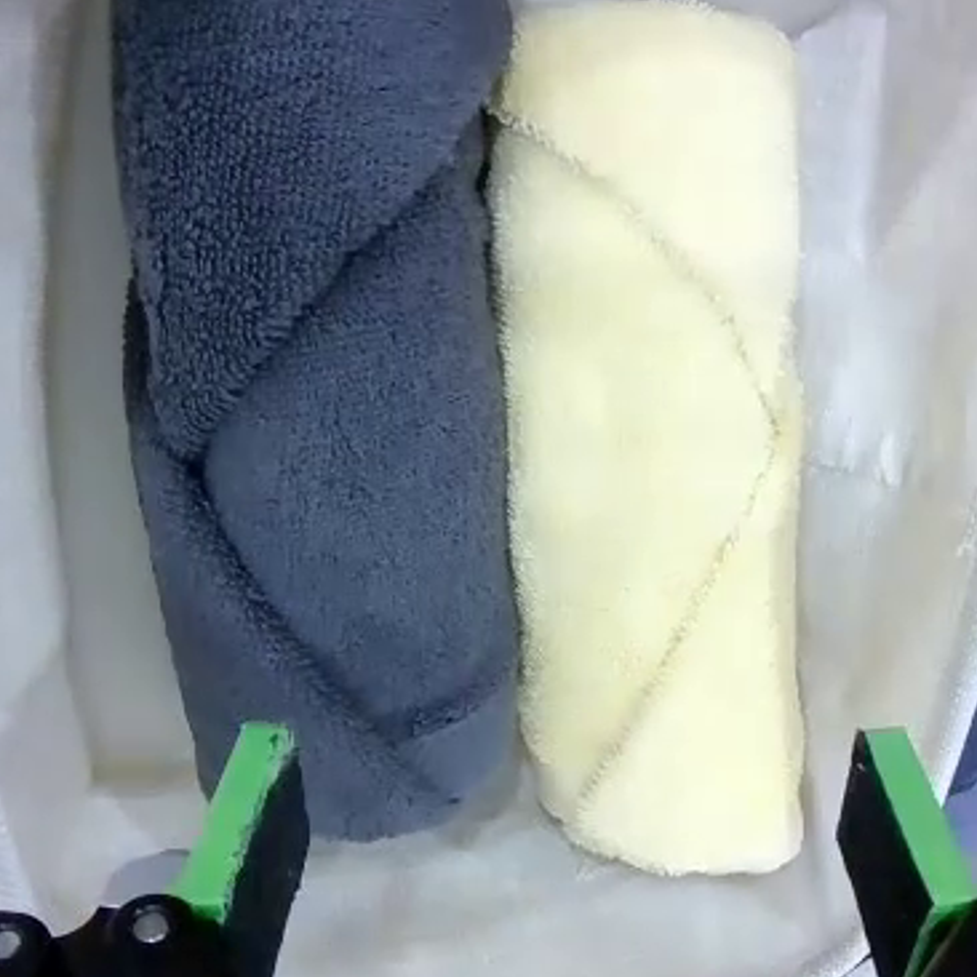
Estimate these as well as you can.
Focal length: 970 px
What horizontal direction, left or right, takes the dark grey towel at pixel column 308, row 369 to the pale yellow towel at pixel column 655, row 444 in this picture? right
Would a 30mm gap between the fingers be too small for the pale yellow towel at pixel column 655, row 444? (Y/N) Y
